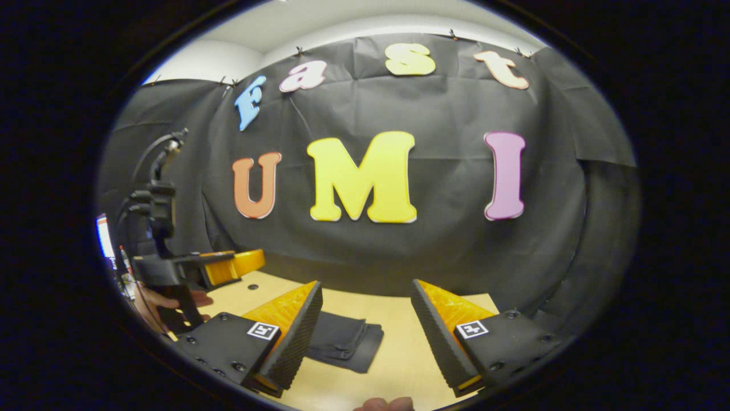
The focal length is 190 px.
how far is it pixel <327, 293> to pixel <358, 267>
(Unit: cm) About 20.8 centimeters apart.
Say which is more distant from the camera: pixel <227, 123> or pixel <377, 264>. I think pixel <227, 123>.
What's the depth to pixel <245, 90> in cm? Close to 73.1 centimeters.
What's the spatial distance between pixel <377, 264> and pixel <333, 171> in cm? Around 40.4 centimeters, point to point.
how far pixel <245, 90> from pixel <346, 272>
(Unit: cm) Roughly 133.6 centimeters in a straight line.
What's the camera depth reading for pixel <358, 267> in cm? Looks like 65.4 centimeters.
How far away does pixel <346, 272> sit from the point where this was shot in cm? Pixel <346, 272> sits about 67.4 centimeters away.
